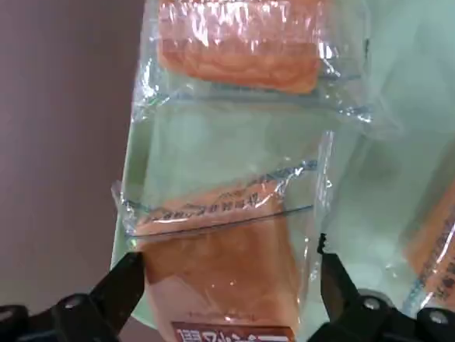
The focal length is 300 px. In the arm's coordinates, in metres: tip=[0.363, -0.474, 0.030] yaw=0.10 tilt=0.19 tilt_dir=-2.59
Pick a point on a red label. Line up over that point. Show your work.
Red label: pixel (192, 329)
Going straight down, the gripper lands at: (234, 257)
Offset right in the picture ≈ -0.016 m
Offset up in the picture ≈ -0.027 m
Picture right, in the arm's axes = (cos(yaw), sin(yaw)) = (cos(0.10), sin(0.10)) = (0.995, 0.100)
Picture up, in the arm's axes = (-sin(yaw), cos(yaw)) = (-0.100, 0.995)
Move = offset right · picture right + offset up · picture up = -0.016 · (0.995, 0.100) + (-0.027) · (-0.100, 0.995) = (-0.013, -0.028) m
Target = tip + move = (0.363, -0.474) + (-0.013, -0.028) = (0.350, -0.502) m
Distance to move = √((-0.013)² + (-0.028)²) = 0.031 m
Lined up before the move (within 0.02 m)? 0.031 ≥ 0.02, so no
